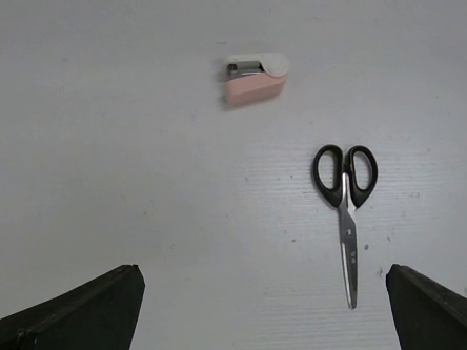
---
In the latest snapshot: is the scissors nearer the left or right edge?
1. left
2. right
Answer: 2
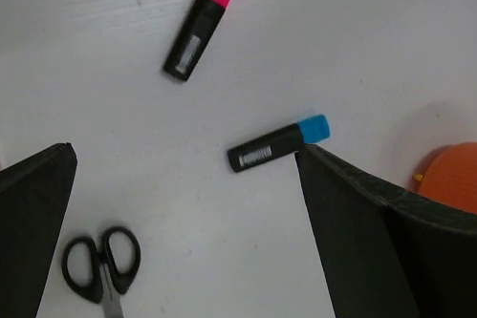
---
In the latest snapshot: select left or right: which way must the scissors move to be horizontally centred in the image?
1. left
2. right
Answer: 2
